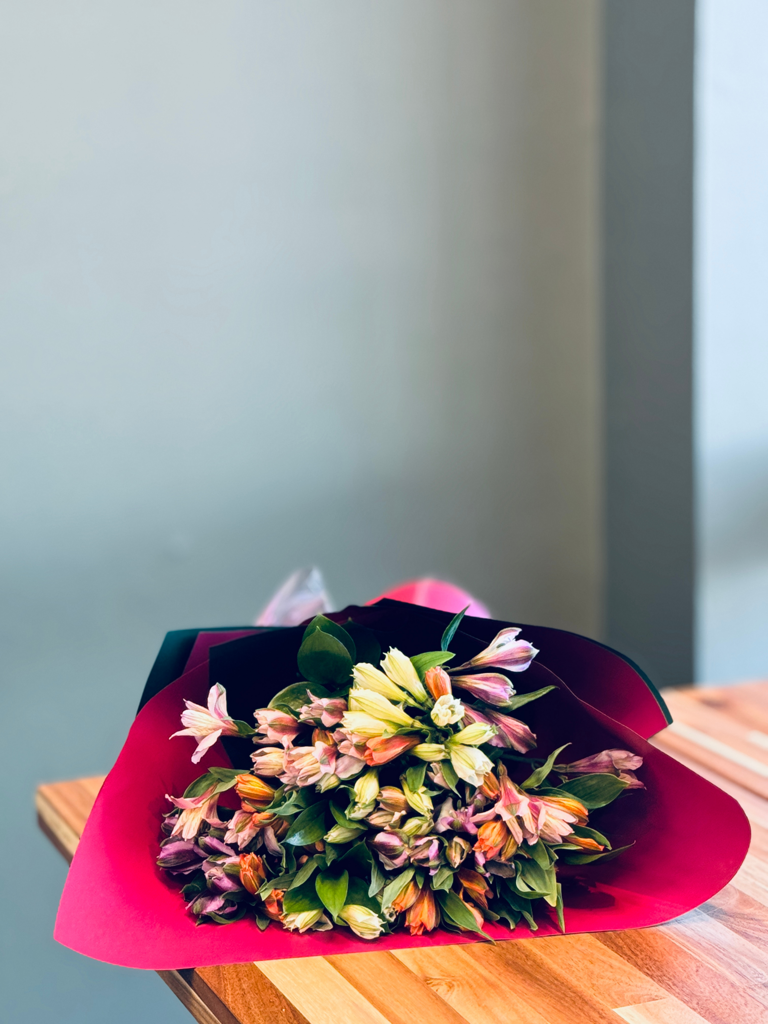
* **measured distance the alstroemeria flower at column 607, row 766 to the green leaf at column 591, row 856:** 2.1 inches
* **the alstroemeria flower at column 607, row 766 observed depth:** 35.5 inches
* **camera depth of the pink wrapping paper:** 36.6 inches
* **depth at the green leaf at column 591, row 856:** 35.1 inches
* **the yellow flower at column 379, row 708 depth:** 33.8 inches
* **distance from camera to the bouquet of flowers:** 33.9 inches
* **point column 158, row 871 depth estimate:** 36.6 inches
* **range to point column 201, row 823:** 35.3 inches
